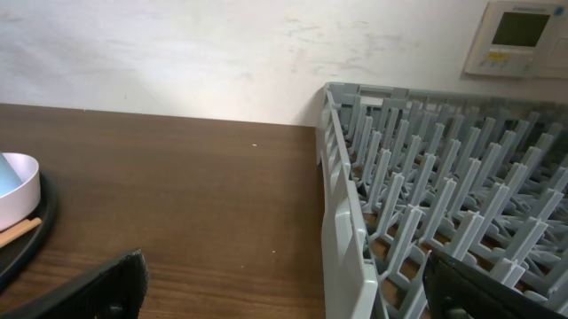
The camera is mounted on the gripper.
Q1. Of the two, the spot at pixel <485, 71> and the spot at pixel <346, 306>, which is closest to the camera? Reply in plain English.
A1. Pretty sure it's the spot at pixel <346, 306>.

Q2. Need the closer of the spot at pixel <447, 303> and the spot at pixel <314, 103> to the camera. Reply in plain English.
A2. Pretty sure it's the spot at pixel <447, 303>.

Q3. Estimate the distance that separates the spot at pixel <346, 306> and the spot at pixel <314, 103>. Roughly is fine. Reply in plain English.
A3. roughly 461 mm

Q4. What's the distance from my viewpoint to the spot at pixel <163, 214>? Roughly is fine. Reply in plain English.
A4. 360 mm.

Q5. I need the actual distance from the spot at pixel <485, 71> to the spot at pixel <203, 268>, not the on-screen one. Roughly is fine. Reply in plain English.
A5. The distance is about 624 mm.

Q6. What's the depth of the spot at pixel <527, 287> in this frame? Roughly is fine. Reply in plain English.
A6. Estimated at 305 mm.

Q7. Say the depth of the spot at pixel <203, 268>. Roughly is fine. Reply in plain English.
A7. That's 297 mm.

